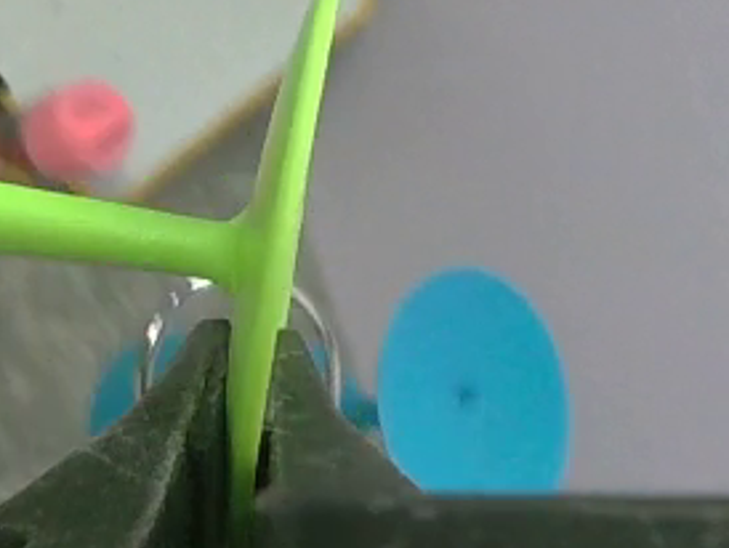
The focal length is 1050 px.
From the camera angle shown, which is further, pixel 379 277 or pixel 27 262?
pixel 379 277

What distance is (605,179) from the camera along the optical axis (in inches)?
23.61

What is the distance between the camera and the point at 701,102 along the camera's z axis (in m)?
0.551

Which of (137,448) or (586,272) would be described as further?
(586,272)

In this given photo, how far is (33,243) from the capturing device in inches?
5.22

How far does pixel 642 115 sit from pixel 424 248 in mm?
178

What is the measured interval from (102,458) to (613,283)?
0.549m

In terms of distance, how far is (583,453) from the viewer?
68.1 centimetres

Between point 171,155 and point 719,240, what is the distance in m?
0.304

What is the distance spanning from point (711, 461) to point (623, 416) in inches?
2.18

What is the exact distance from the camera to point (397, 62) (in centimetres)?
65.0

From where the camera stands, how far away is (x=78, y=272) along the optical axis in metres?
0.594

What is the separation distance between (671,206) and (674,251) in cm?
2.7

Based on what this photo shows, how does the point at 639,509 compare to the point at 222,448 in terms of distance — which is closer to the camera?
the point at 639,509

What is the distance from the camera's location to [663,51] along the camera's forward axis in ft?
1.810

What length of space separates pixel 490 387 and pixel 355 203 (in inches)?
16.54

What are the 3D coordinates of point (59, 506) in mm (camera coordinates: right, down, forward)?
(-26, 20, 88)

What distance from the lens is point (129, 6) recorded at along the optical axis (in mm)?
554

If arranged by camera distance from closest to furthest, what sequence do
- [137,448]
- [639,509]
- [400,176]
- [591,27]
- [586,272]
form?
[639,509] < [137,448] < [591,27] < [586,272] < [400,176]

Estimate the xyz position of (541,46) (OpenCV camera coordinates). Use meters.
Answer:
(0.099, -0.128, 0.591)

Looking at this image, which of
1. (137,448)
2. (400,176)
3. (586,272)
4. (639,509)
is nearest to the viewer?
(639,509)

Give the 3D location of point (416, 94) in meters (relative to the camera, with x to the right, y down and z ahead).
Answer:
(0.032, -0.112, 0.651)

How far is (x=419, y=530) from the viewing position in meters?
0.034
